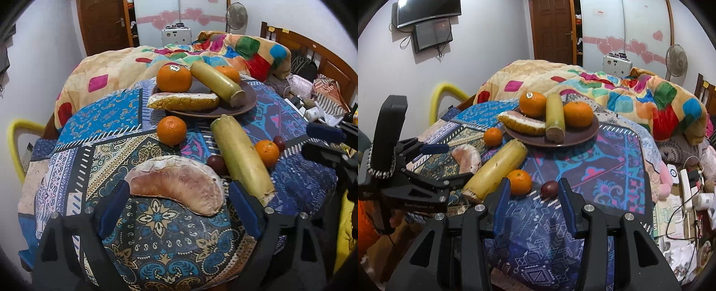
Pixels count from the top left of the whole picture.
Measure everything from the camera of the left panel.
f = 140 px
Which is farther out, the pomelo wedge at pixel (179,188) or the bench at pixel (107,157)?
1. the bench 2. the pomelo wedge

1.

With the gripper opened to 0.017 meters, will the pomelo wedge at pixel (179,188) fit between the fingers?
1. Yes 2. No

2.

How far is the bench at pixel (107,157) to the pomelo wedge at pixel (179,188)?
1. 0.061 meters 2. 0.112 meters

2.

